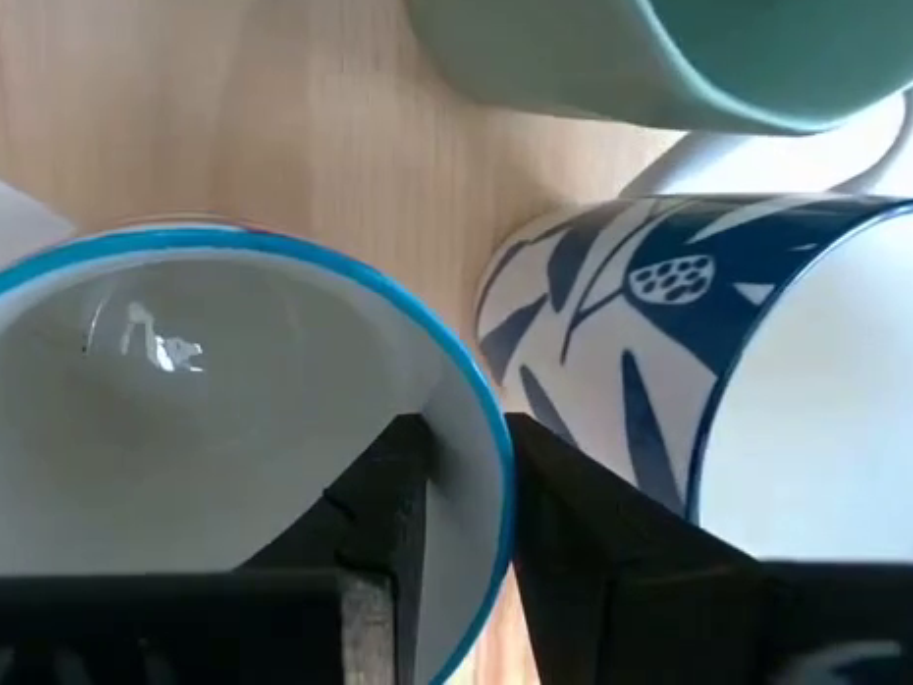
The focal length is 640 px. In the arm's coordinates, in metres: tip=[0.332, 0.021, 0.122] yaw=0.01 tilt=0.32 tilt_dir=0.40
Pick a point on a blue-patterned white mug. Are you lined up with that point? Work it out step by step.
Blue-patterned white mug: at (760, 342)
Going straight down, the gripper lands at: (466, 442)
Gap right in the image ≈ 0.042 m
Gap up in the image ≈ 0.019 m
Image right, in the arm's axes = (cos(yaw), sin(yaw)) = (cos(0.01), sin(0.01)) = (1.000, 0.010)
Image up, in the arm's axes = (-sin(yaw), cos(yaw)) = (-0.010, 1.000)
Move = gap right × image right + gap up × image up = 0.042 × (1.000, 0.010) + 0.019 × (-0.010, 1.000) = (0.042, 0.019) m
New position = tip + move = (0.332, 0.021) + (0.042, 0.019) = (0.374, 0.040) m
Length of the move = √(0.042² + 0.019²) = 0.046 m
Lined up (within 0.02 m)? 0.046 ≥ 0.02, so no
